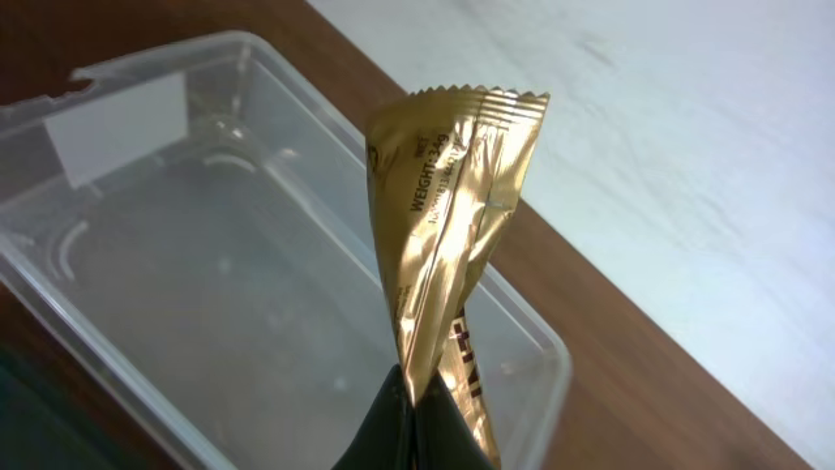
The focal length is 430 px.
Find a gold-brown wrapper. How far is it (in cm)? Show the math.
Location: (450, 139)
Edge pixels: (417, 400), (460, 90)
Apparent span = √((460 - 417)² + (400 - 90)²) = 313 px
True span ≈ 6.0 cm
Distance = focal length · true span / apparent span = 430 · 6.0 / 313 = 8.2 cm
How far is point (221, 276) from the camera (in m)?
0.309
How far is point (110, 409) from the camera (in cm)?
24.6
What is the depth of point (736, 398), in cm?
53.2
